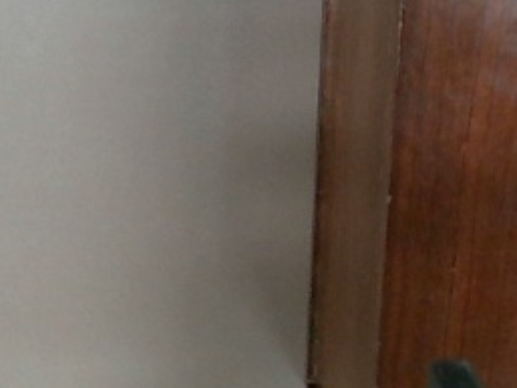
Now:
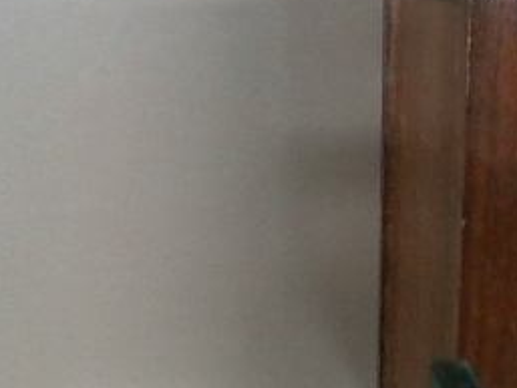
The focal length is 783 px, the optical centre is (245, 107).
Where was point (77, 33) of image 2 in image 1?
[22, 8]
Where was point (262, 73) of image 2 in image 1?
[204, 54]
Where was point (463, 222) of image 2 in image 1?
[389, 198]
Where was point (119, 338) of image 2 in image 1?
[56, 311]
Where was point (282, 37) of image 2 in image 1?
[225, 19]
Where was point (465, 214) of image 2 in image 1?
[391, 190]
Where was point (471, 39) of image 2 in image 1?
[402, 24]
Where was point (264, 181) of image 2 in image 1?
[203, 160]
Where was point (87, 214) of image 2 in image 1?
[27, 188]
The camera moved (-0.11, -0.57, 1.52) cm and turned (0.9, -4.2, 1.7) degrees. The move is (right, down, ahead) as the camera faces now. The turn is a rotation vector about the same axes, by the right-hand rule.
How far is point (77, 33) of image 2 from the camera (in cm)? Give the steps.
In image 1: (22, 8)
Lens distortion: small
With the camera's turn undone = (22, 8) rotated by (-0.9, 4.2, -1.7) degrees = (81, 28)
Parallax in y = 28 - 33 = -5 px, too small to triangulate
Estimated depth ≈ 56.6 cm
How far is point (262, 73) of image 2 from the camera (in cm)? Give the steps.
In image 1: (204, 54)
Lens distortion: small
With the camera's turn undone = (204, 54) rotated by (-0.9, 4.2, -1.7) degrees = (260, 67)
Parallax in y = 67 - 73 = -6 px, too small to triangulate
Estimated depth ≈ 57.3 cm
